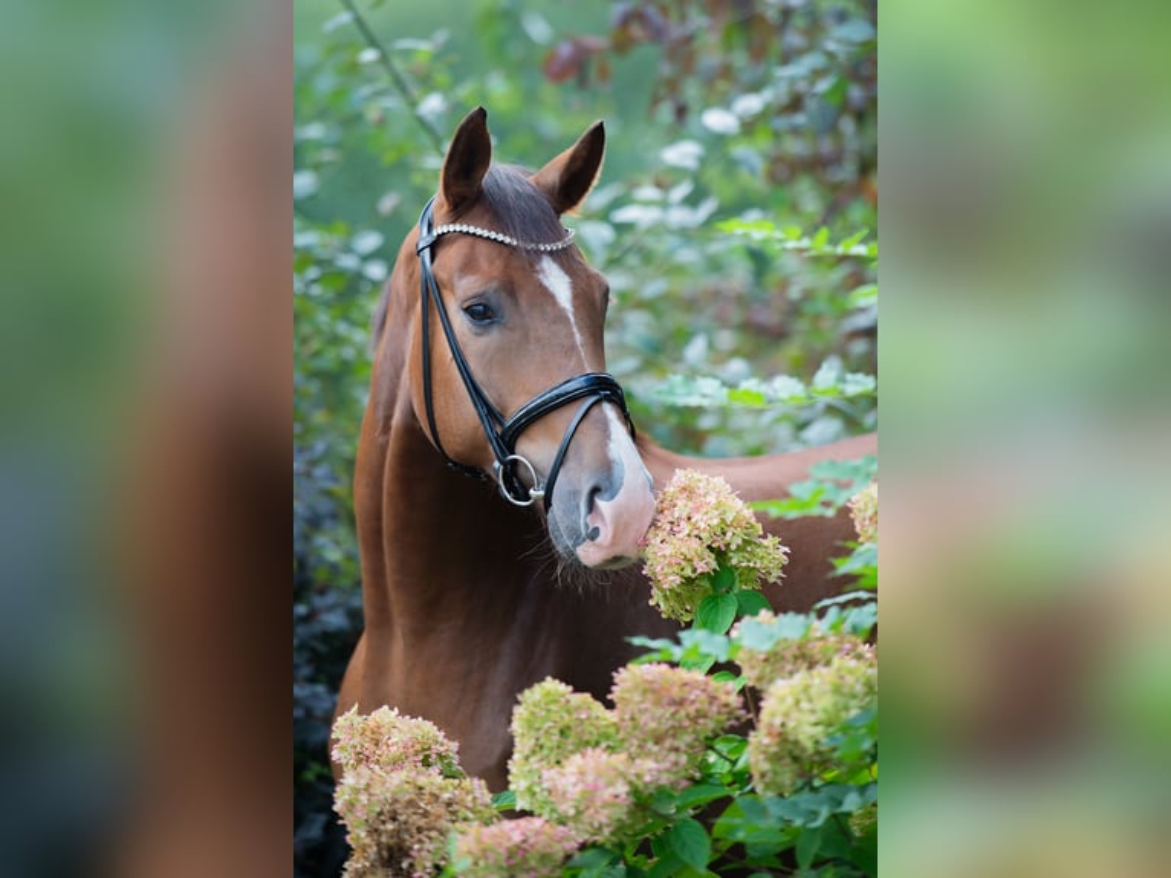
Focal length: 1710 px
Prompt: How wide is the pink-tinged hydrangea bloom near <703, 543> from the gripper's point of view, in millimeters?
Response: Probably around 169 mm.

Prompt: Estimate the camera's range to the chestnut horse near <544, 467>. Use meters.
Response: It's 2.475 m away.

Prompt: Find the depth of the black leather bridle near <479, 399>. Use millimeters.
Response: 2551 mm, roughly.

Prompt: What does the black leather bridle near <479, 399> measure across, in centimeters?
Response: About 26.9 cm, judging by the image.

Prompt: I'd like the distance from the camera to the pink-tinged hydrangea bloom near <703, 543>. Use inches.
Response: About 87.6 in from the camera.

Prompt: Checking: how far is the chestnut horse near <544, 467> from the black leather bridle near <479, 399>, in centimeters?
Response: About 16.0 cm apart.

